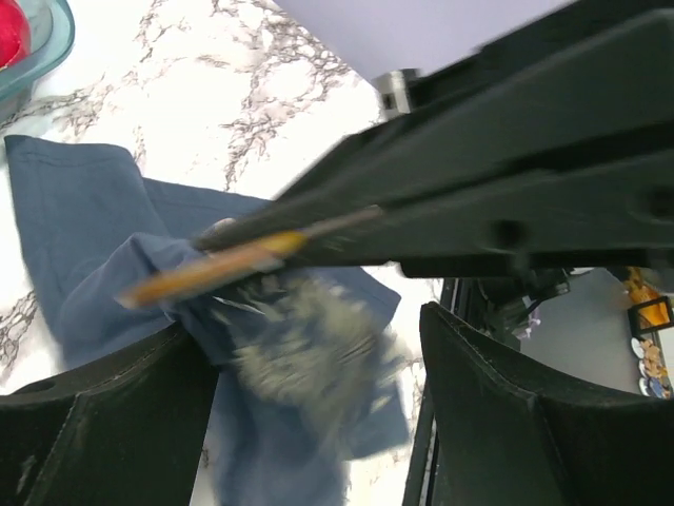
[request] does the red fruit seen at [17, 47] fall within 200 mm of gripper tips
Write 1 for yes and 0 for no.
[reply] 0
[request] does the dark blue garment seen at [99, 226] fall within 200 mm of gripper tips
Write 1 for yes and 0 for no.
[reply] 0
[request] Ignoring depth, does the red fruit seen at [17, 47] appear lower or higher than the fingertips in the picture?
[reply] higher
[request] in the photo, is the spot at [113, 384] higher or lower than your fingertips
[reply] lower
